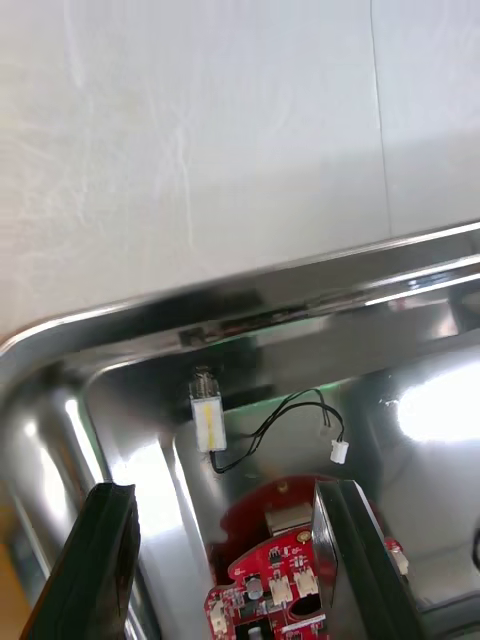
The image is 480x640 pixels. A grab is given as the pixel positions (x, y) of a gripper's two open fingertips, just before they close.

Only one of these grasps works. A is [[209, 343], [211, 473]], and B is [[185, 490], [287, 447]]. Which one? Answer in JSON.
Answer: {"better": "A", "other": "misses"}

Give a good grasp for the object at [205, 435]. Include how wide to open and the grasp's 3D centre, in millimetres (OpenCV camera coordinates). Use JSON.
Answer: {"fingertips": [[165, 417], [248, 406]], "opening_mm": 32, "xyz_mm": [-9, 39, 153]}

